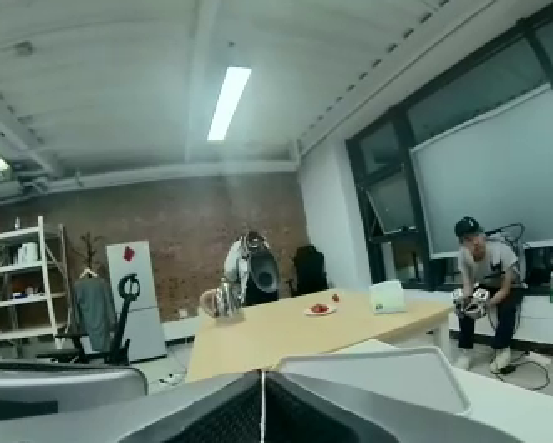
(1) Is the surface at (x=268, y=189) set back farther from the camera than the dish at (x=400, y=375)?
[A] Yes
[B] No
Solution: A
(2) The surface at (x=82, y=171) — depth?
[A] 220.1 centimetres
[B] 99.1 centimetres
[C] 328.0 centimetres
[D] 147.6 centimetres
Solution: C
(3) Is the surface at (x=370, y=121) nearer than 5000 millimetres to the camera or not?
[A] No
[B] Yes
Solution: B
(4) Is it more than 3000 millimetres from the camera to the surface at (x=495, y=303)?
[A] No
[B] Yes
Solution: A
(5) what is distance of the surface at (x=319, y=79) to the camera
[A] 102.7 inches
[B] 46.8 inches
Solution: A
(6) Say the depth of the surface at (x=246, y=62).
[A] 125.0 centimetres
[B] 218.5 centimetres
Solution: B
